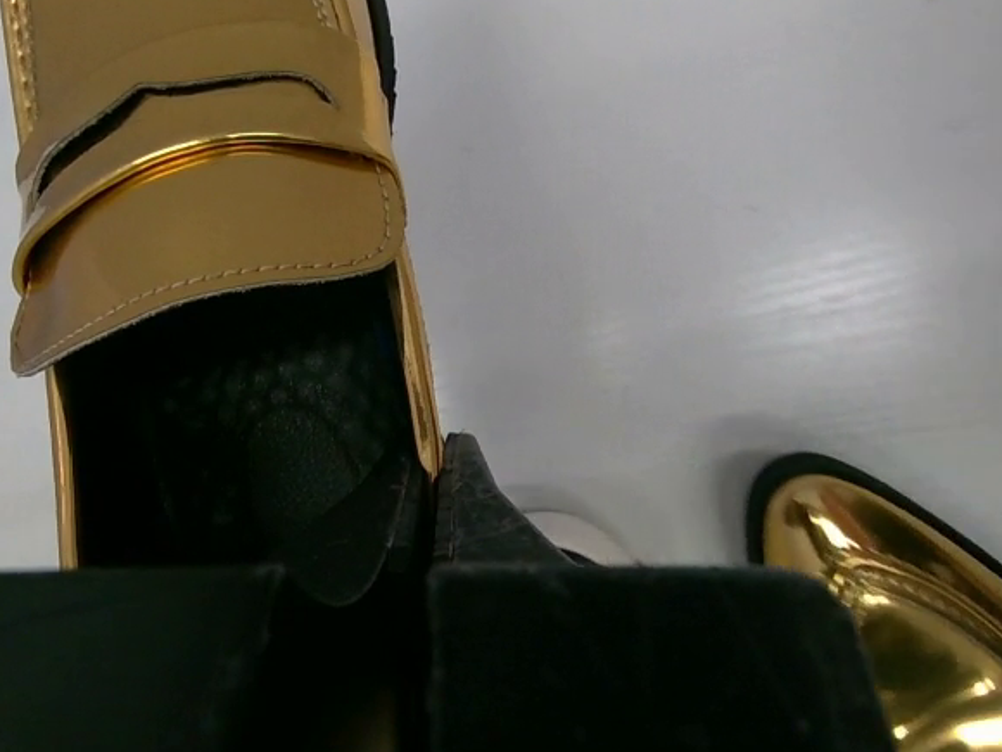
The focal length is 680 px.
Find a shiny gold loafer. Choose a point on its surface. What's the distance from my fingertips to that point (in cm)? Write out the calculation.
Where the fingertips would meet: pixel (438, 441), depth: about 14.9 cm
Shiny gold loafer: pixel (220, 324), depth: about 15.3 cm
Forward = object depth - fingertip depth = 15.3 - 14.9 = 0.4 cm
Right of the fingertips: about -4.9 cm
Down from the fingertips: about -2.6 cm
Total distance = sqrt(forward^2 + right^2 + down^2) = sqrt(0.4^2 + (-4.9)^2 + (-2.6)^2) = 5.6 cm
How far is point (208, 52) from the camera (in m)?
0.117
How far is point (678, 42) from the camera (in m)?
0.273
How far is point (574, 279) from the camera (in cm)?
28.3
